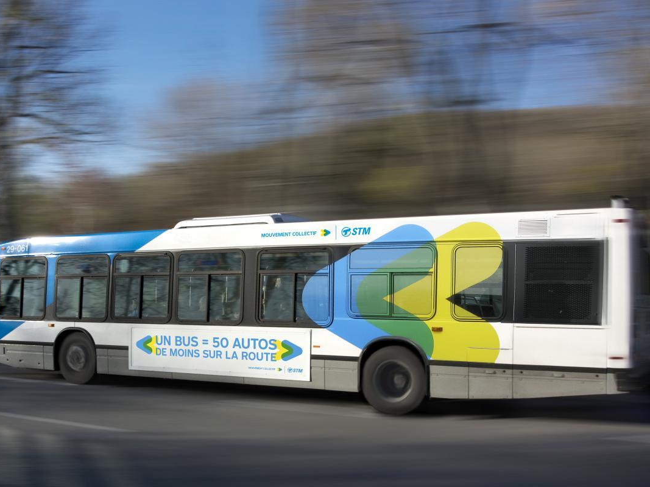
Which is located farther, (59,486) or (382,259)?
(382,259)

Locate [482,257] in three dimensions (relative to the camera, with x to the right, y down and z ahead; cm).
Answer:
(199, 18, 913)

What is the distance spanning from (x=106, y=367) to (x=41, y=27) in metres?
16.3

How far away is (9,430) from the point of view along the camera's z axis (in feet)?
26.1

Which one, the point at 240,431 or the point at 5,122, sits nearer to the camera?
the point at 240,431

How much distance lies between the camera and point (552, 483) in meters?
5.85

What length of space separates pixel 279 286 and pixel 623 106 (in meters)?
8.90

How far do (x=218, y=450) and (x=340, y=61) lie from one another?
468 inches

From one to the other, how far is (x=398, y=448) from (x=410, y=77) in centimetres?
1122

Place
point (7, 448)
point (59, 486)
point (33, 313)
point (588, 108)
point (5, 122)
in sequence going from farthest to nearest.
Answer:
point (5, 122)
point (588, 108)
point (33, 313)
point (7, 448)
point (59, 486)

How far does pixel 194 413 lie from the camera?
9365 millimetres

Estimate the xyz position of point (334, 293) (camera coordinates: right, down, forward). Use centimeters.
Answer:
(14, 69, 1000)

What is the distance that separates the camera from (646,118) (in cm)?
1466

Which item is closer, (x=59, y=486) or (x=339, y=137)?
(x=59, y=486)

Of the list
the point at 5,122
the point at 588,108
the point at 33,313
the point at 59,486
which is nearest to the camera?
the point at 59,486

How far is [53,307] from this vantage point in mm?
12885

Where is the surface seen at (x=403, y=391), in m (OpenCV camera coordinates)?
(1.04, 1.96, 9.49)

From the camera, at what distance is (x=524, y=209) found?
16920 millimetres

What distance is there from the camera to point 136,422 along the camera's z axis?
859 cm

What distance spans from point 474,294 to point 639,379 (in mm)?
2126

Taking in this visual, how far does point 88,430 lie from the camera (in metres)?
7.96

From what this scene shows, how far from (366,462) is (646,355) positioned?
4393 millimetres

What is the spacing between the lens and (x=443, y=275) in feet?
30.5
